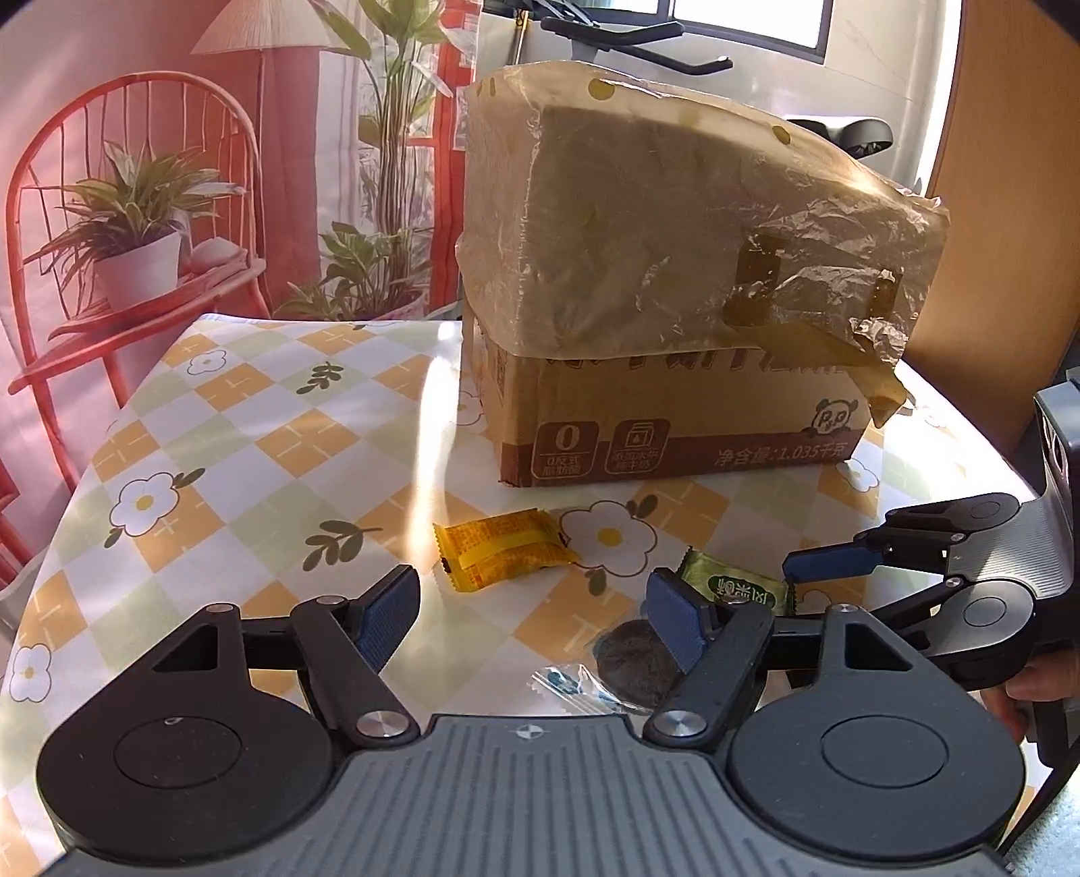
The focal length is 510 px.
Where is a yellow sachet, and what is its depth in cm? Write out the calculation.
Location: (481, 552)
Opposite edges: (441, 561), (559, 532)
Size in the image = sqrt((559 - 441)**2 + (561 - 532)**2) = 122 px
Real size ~ 6.4 cm
Distance from the camera = focal length * real size / size in the image = 510 * 6.4 / 122 = 26.8 cm
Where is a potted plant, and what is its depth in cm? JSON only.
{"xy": [136, 217], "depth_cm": 45.6}
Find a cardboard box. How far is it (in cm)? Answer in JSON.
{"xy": [564, 421], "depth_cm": 26.9}
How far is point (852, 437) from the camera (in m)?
0.336
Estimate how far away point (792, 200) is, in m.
0.197
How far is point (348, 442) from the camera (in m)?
0.319
